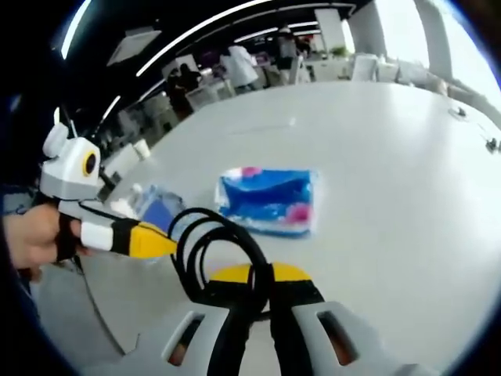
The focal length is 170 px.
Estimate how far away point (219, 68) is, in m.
2.717
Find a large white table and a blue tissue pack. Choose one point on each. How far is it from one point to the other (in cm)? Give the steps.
Large white table: pixel (391, 157), depth: about 21.4 cm
Blue tissue pack: pixel (270, 200), depth: about 21.4 cm
Offset in the image plane: about 22.7 cm
Depth offset = 21.4 - 21.4 = 0.0 cm
Total distance = sqrt(offset in the image plane^2 + depth offset^2) = sqrt(22.7^2 + 0.0^2) = 22.7 cm
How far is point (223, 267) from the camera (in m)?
0.178
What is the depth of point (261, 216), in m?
0.209
